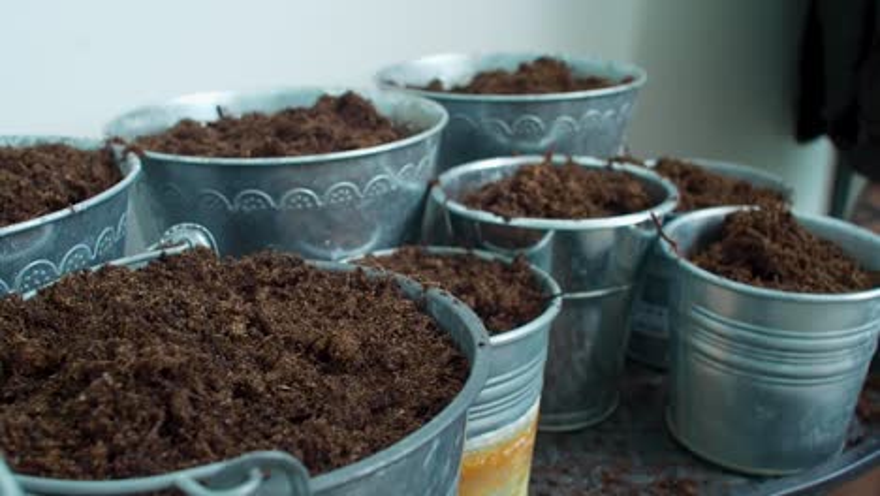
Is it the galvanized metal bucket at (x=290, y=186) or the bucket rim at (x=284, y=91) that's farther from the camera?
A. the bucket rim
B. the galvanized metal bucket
A
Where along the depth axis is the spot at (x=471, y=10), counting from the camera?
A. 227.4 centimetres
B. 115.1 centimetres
B
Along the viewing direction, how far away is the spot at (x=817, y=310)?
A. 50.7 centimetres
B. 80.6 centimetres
B
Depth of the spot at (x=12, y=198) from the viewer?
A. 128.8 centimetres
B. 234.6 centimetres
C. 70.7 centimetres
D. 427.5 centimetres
C
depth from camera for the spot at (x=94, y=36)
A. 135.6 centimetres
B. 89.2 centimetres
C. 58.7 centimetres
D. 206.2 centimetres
B
